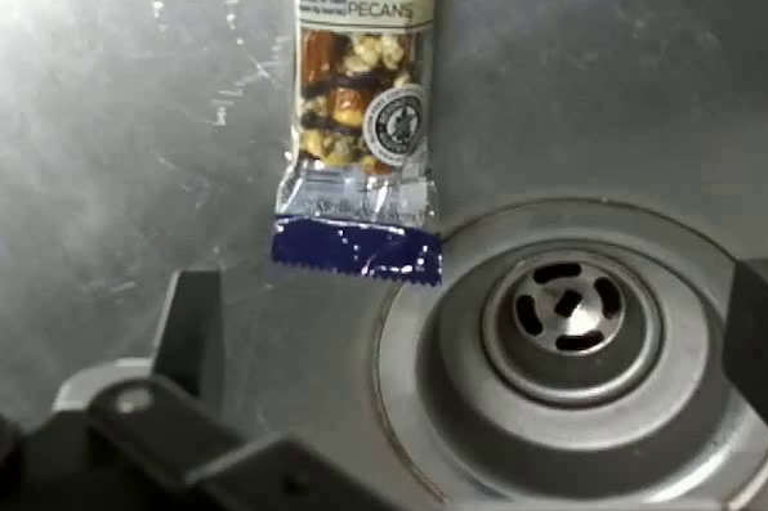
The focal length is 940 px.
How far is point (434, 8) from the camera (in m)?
0.23
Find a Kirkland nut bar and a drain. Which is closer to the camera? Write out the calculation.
Kirkland nut bar: pixel (355, 196), depth ~ 24.4 cm
Drain: pixel (561, 399), depth ~ 28.4 cm
Compare the depths: 24.4 < 28.4
Closer: Kirkland nut bar
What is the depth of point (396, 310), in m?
0.27
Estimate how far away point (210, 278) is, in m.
0.15
